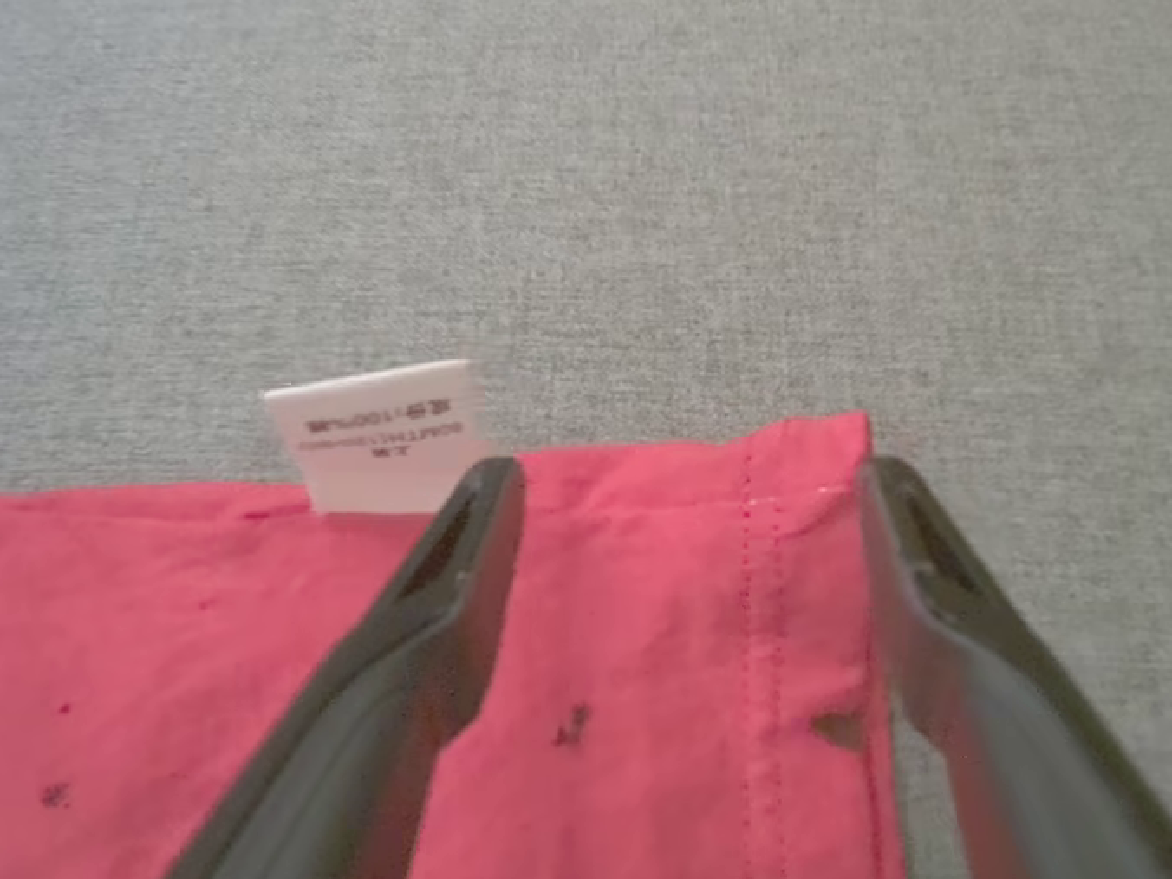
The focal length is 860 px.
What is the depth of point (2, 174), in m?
0.18
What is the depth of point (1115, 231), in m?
0.16
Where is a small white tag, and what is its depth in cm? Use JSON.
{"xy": [382, 441], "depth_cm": 12.5}
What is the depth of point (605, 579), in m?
0.13
